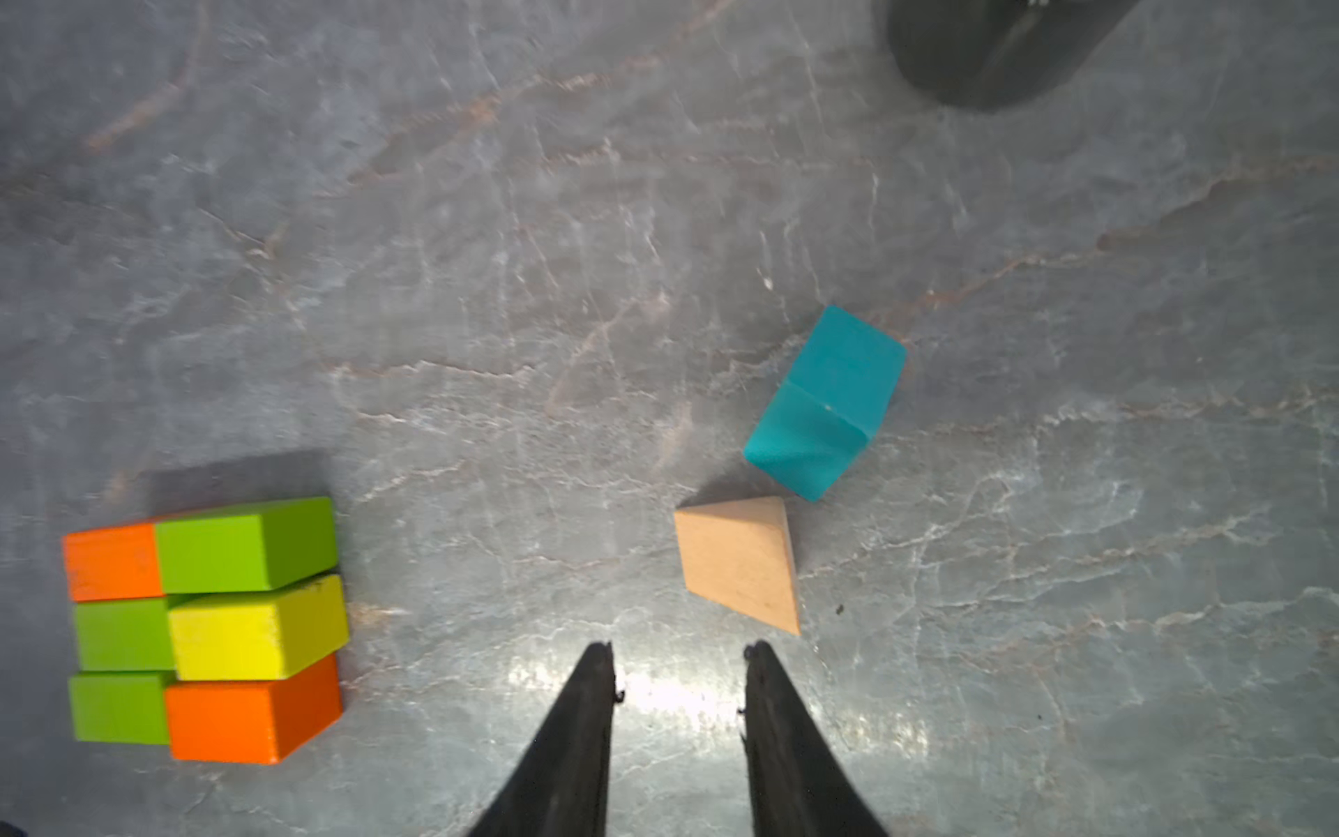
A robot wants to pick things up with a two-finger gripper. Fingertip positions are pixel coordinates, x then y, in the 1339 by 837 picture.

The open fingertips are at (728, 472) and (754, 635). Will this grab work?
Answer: Yes

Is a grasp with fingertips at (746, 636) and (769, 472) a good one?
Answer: Yes

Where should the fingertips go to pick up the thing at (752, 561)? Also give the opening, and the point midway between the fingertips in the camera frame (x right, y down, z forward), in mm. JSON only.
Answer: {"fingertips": [[719, 475], [745, 635]], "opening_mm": 52, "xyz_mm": [21, 48, 163]}

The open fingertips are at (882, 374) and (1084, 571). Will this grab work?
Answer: No

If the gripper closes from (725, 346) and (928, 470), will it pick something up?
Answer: Yes

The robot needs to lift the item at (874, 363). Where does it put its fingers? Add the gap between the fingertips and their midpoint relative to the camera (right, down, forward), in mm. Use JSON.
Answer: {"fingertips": [[755, 361], [894, 451]], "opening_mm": 53, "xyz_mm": [51, -1, 158]}

